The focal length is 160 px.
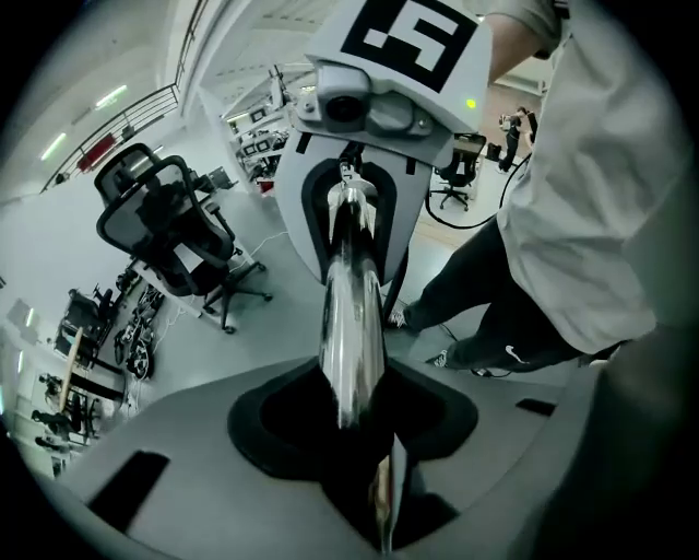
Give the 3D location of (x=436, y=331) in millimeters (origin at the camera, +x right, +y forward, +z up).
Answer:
(512, 877, -321)

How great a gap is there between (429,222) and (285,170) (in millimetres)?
1686

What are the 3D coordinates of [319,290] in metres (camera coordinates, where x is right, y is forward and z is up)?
(-0.214, 1.194, -0.096)

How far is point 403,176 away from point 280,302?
1242mm

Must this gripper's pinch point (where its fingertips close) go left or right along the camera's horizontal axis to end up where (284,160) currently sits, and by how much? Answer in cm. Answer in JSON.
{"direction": "left", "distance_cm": 4.9}

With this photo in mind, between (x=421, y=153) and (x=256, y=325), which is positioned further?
(x=256, y=325)

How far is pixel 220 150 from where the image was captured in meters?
4.093

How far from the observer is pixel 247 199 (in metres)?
2.861

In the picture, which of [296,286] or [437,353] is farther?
[296,286]

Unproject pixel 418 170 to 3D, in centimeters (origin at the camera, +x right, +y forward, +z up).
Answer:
(4.6, 9.2, 7.0)

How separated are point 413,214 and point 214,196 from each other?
6352mm

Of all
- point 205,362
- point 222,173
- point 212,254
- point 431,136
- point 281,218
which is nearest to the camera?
point 431,136

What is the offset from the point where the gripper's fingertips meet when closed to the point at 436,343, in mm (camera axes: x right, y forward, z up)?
(489, 729, -326)

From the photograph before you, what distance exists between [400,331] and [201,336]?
1.566 m

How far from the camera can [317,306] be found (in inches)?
43.73

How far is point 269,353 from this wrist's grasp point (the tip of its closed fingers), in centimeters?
107.4

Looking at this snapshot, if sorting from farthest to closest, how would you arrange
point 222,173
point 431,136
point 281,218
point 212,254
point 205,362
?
1. point 222,173
2. point 281,218
3. point 205,362
4. point 212,254
5. point 431,136

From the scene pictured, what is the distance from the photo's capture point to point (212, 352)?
38.75 inches

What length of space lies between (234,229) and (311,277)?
5.985ft

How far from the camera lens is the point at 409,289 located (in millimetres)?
1081

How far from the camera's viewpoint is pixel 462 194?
2104mm

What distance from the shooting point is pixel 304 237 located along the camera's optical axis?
0.114 meters

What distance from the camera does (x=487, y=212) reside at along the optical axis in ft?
5.965

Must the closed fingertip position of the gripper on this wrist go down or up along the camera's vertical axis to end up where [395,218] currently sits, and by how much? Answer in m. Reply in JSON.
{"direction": "up", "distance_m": 0.094}

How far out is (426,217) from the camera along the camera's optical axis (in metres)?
1.546

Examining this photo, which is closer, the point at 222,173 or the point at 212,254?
the point at 212,254

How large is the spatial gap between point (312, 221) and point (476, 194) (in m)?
3.173
